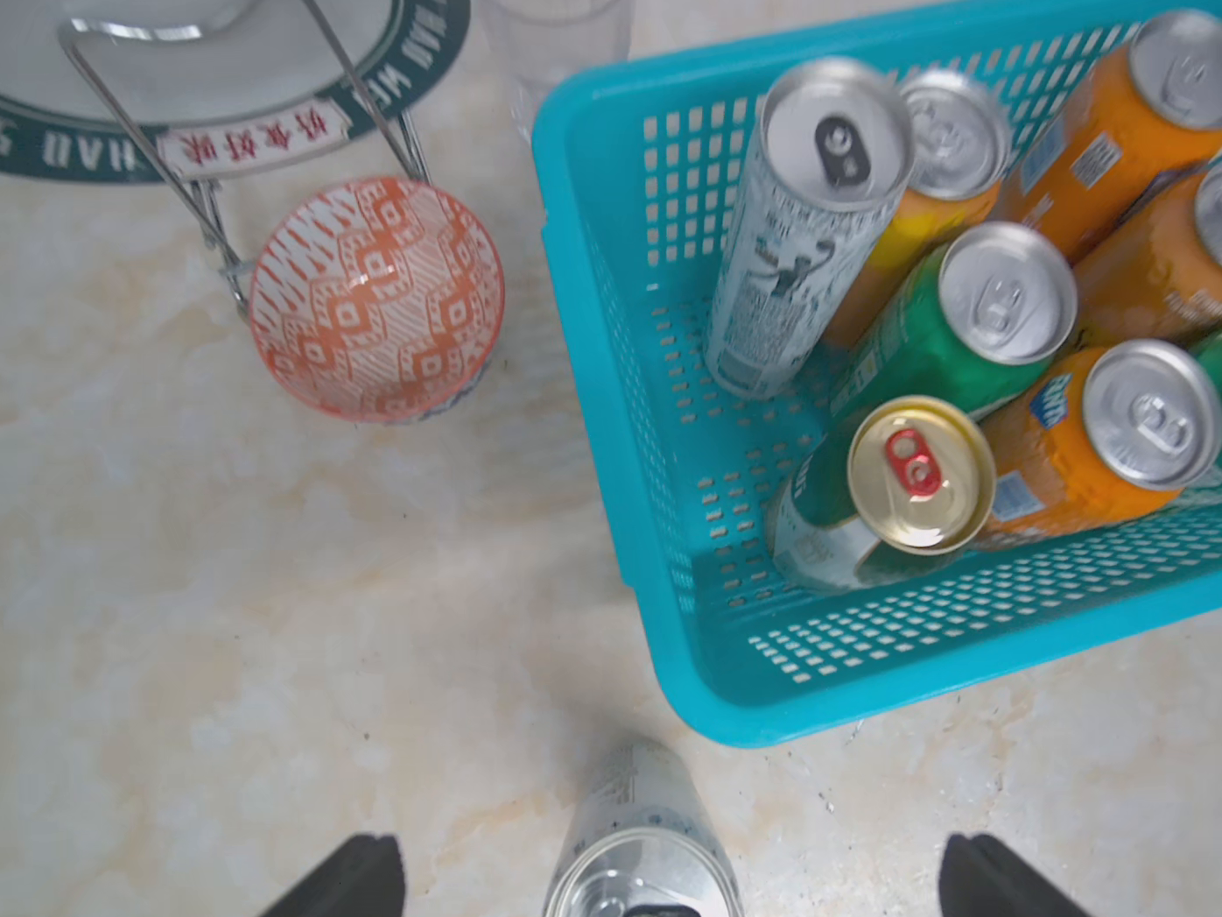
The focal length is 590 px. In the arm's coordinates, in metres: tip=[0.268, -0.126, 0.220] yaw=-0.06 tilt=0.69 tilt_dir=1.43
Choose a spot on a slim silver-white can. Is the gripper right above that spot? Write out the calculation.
Slim silver-white can: at (829, 152)
Where the gripper would land: (626, 719)
Gap right in the image ≈ 0.063 m
Gap up in the image ≈ 0.183 m
Image right, in the arm's axes = (cos(yaw), sin(yaw)) = (cos(-0.06), sin(-0.06)) = (0.998, -0.060)
Image up, in the arm's axes = (-sin(yaw), cos(yaw)) = (0.060, 0.998)
Move = gap right · image right + gap up · image up = 0.063 · (0.998, -0.060) + 0.183 · (0.060, 0.998) = (0.074, 0.179) m
Goal = tip + move = (0.268, -0.126) + (0.074, 0.179) = (0.342, 0.053) m
Distance to move = √(0.074² + 0.179²) = 0.194 m
Lined up (within 0.02 m)? 0.194 ≥ 0.02, so no
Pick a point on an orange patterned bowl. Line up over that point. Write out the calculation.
Orange patterned bowl: at (380, 277)
Where the gripper would land: (626, 719)
Gap right in the image ≈ -0.134 m
Gap up in the image ≈ 0.216 m
Image right, in the arm's axes = (cos(yaw), sin(yaw)) = (cos(-0.06), sin(-0.06)) = (0.998, -0.060)
Image up, in the arm's axes = (-sin(yaw), cos(yaw)) = (0.060, 0.998)
Move = gap right · image right + gap up · image up = -0.134 · (0.998, -0.060) + 0.216 · (0.060, 0.998) = (-0.121, 0.224) m
Goal = tip + move = (0.268, -0.126) + (-0.121, 0.224) = (0.147, 0.098) m
Distance to move = √((-0.121)² + 0.224²) = 0.255 m
Lined up to begin with (within 0.02 m)? 0.255 ≥ 0.02, so no
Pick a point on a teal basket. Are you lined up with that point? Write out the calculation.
Teal basket: at (776, 664)
Where the gripper would land: (626, 719)
Gap right in the image ≈ 0.062 m
Gap up in the image ≈ 0.027 m
Image right, in the arm's axes = (cos(yaw), sin(yaw)) = (cos(-0.06), sin(-0.06)) = (0.998, -0.060)
Image up, in the arm's axes = (-sin(yaw), cos(yaw)) = (0.060, 0.998)
Move = gap right · image right + gap up · image up = 0.062 · (0.998, -0.060) + 0.027 · (0.060, 0.998) = (0.063, 0.023) m
Goal = tip + move = (0.268, -0.126) + (0.063, 0.023) = (0.331, -0.103) m
Distance to move = √(0.063² + 0.023²) = 0.067 m
Lined up (within 0.02 m)? 0.067 ≥ 0.02, so no
